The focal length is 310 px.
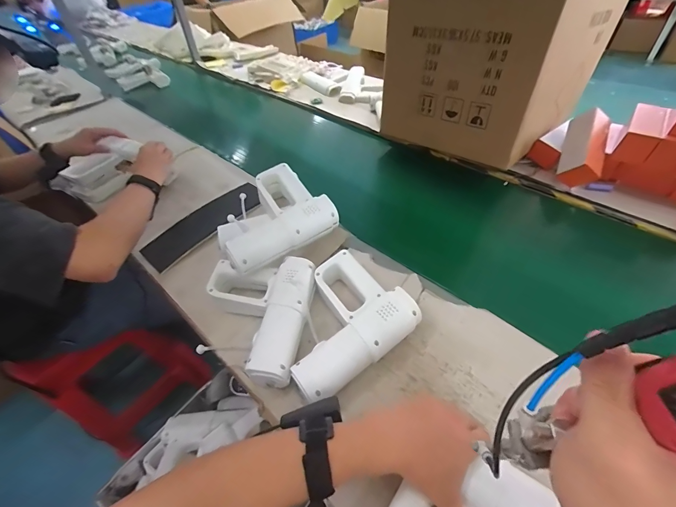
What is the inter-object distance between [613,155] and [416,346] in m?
0.655

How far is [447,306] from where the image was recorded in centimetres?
53.5

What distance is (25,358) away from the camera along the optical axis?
0.743 m

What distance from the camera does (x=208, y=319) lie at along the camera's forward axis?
2.005 feet

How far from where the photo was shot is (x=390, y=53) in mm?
766

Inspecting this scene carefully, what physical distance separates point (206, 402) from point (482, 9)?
3.618ft

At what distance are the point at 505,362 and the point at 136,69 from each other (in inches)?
83.55

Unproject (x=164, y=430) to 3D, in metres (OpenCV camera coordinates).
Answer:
(-0.396, 0.403, 0.716)

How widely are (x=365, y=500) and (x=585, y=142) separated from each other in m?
0.812

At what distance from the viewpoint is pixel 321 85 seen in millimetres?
1287

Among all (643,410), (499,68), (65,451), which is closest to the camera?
(643,410)

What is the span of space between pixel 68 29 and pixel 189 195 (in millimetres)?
2007

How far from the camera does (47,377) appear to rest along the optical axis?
2.701 feet

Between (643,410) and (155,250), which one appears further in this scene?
(155,250)

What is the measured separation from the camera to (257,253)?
0.546 m

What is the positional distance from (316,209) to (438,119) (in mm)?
422

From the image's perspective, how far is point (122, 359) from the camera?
3.980ft

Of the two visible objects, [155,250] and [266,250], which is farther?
[155,250]

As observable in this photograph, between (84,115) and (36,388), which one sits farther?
(84,115)

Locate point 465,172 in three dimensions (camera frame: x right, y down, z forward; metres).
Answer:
(0.346, -0.221, 0.854)

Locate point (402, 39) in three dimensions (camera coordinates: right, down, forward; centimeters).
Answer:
(14.9, -49.2, 72.3)

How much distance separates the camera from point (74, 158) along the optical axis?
0.862 m

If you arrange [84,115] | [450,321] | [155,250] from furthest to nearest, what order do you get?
[84,115] → [155,250] → [450,321]
